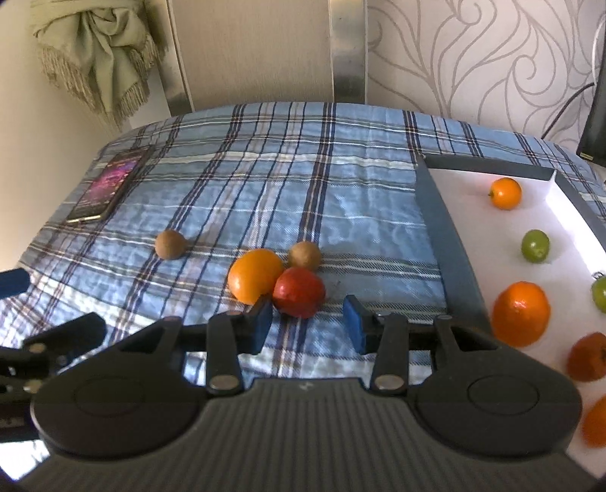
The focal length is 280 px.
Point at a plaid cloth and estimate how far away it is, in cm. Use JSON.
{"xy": [303, 181], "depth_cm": 27.0}
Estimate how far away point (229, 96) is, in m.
0.472
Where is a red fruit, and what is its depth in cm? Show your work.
Position in the image: (299, 292)
Opposite edges: (275, 284), (323, 301)
Size in pixels = sqrt((323 - 275)**2 + (301 - 284)**2) = 51 px
True size ~ 3.0 cm
Distance from the camera = focal length * true size / size in pixels = 280 * 3.0 / 51 = 16.5 cm
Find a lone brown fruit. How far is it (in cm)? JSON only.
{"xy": [170, 244], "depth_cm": 20.1}
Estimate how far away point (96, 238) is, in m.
0.237
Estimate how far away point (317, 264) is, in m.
0.185
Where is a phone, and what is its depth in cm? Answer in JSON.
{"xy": [108, 186], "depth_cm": 29.7}
